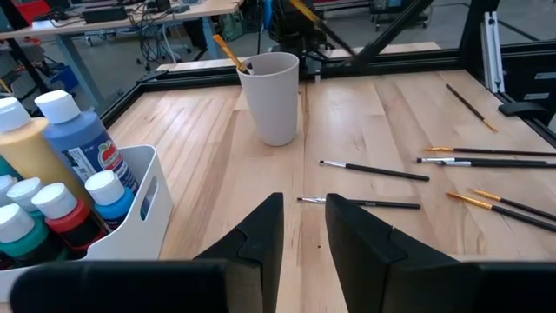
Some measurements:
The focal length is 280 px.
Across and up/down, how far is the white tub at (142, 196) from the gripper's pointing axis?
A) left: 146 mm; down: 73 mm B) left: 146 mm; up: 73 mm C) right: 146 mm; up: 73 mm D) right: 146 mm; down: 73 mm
A
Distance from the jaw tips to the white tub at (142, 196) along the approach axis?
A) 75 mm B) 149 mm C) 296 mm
B
